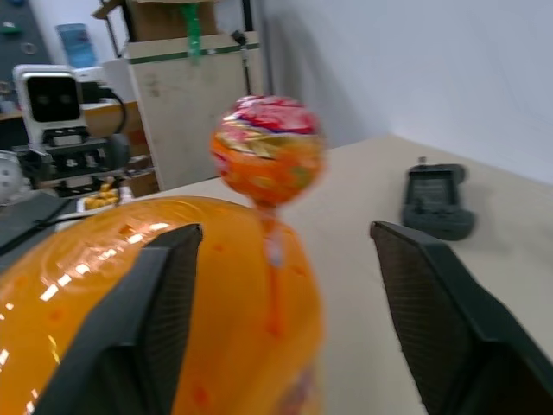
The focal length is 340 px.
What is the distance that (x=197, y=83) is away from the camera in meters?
1.017

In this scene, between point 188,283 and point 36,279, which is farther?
point 36,279

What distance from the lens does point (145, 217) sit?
16.4 centimetres

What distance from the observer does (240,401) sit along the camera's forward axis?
91mm

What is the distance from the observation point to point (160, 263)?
0.073m

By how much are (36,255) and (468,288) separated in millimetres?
164

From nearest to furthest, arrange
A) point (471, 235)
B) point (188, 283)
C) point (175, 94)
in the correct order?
point (188, 283), point (471, 235), point (175, 94)

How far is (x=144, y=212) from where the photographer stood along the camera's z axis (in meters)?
0.170

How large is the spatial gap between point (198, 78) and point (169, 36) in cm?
13.5

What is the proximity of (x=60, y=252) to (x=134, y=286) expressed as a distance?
0.103 meters

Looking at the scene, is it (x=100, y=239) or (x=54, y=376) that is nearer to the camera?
(x=54, y=376)

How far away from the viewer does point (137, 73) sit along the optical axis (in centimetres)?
92.5

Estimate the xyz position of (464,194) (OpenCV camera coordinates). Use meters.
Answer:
(0.306, -0.017, 0.530)

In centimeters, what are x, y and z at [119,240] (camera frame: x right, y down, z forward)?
(-6.6, 1.6, 14.8)

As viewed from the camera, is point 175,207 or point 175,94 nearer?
point 175,207

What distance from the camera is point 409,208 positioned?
1.490 ft

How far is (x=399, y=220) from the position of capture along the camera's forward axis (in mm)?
487

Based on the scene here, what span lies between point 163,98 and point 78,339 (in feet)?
3.339

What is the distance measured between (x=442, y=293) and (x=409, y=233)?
0.024m

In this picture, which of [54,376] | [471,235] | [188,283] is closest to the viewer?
[54,376]

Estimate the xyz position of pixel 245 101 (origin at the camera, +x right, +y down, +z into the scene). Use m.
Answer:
(-0.008, -0.033, 0.109)

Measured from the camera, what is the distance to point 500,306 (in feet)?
0.205
